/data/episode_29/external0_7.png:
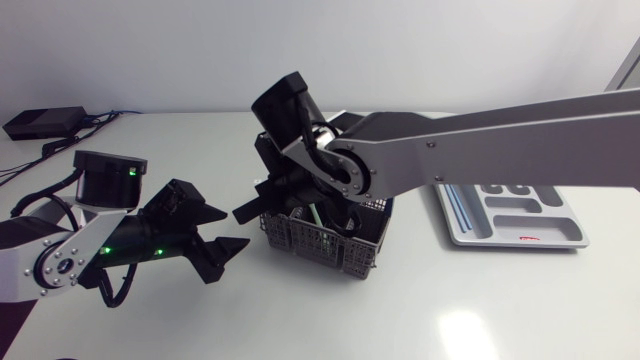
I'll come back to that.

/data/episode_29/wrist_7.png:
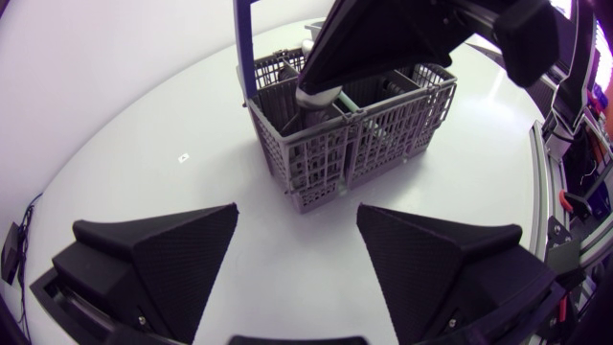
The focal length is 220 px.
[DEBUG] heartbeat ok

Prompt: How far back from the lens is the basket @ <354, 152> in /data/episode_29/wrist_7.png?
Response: 19.4 centimeters

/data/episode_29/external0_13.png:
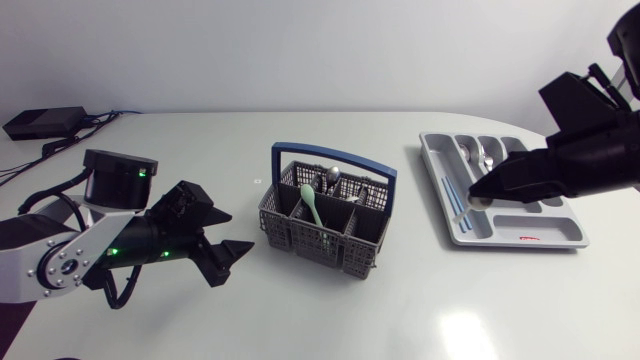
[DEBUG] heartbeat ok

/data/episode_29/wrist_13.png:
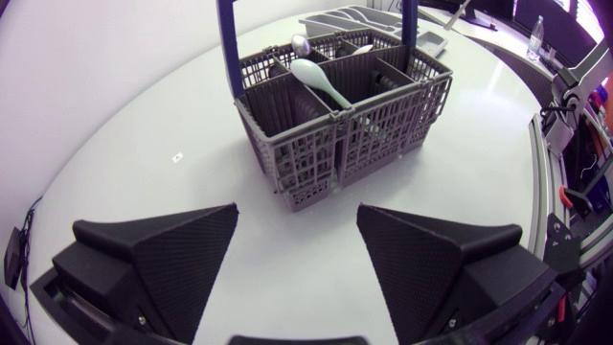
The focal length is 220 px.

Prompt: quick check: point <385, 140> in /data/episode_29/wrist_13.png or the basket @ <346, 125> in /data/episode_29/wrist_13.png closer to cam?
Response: the basket @ <346, 125> in /data/episode_29/wrist_13.png

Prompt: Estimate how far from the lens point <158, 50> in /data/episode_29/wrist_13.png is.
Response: 48.0 centimeters

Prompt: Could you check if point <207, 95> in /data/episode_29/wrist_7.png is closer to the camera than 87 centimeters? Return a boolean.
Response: true

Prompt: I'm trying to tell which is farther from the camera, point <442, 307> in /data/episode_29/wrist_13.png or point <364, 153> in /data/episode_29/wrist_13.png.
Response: point <364, 153> in /data/episode_29/wrist_13.png

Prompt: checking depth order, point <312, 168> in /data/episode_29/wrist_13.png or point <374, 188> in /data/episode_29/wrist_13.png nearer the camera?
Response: point <312, 168> in /data/episode_29/wrist_13.png

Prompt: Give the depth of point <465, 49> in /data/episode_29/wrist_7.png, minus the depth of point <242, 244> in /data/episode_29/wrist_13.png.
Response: 35.1 centimeters

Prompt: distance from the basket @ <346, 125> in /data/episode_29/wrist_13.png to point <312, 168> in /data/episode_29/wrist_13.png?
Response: 4.8 centimeters

